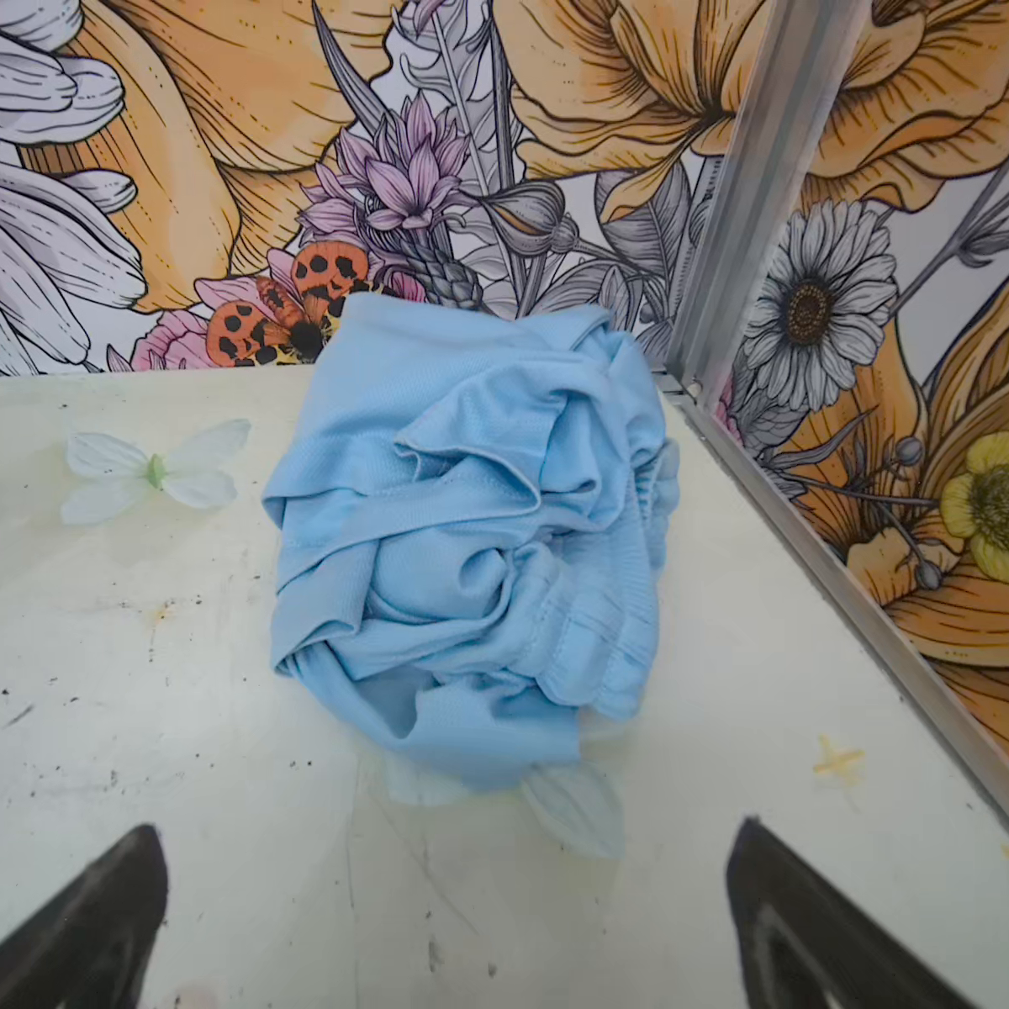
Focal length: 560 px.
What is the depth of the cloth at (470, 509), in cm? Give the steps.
Actual size ≈ 17.7 cm
Edges: (455, 776), (481, 315)
Size in pixels = sqrt((481 - 455)^2 + (776 - 315)^2) = 462 px
Distance = focal length * actual size / size in pixels = 560 * 17.7 / 462 = 21.5 cm
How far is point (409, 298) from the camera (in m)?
0.422
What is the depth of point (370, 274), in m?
0.407
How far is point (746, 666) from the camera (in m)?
0.244
